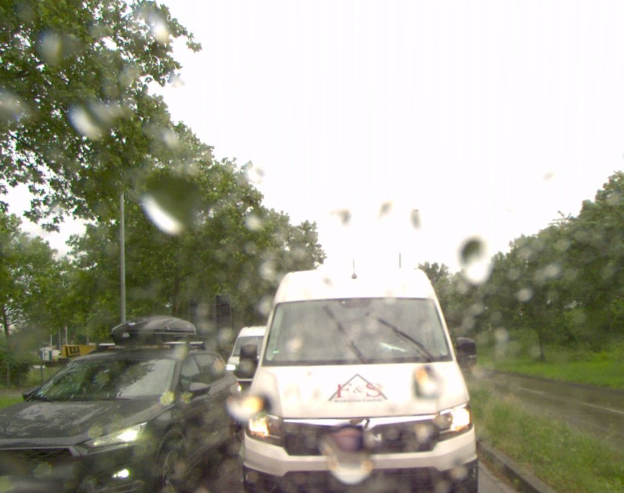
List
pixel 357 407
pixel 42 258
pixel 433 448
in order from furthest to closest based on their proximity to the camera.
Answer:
1. pixel 42 258
2. pixel 357 407
3. pixel 433 448

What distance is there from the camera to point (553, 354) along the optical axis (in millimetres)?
40008

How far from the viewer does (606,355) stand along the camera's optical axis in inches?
1246

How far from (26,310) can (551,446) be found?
152ft

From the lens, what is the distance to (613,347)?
35.7 metres

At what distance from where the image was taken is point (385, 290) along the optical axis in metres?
5.56

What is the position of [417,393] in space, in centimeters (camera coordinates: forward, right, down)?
(402, 88, 122)

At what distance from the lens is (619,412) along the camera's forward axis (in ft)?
39.8

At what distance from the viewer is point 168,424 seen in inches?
203

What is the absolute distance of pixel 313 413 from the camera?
3.80 meters

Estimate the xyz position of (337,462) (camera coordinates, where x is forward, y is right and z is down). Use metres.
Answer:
(3.42, 0.18, 1.54)

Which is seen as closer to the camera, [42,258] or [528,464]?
[528,464]

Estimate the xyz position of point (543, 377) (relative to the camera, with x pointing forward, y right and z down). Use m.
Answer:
(25.85, 12.66, 7.04)

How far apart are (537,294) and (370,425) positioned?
36.0m

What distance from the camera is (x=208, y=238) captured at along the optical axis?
81.0 ft

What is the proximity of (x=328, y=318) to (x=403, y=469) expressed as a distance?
1.96m

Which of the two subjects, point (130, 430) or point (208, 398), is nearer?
point (130, 430)

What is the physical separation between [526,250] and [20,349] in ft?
107

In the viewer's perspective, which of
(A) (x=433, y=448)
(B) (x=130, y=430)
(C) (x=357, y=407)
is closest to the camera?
(A) (x=433, y=448)

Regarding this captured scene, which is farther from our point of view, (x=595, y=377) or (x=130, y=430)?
(x=595, y=377)

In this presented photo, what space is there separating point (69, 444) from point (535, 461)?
4865mm

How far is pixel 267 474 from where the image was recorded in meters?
3.57

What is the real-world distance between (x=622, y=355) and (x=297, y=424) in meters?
32.9
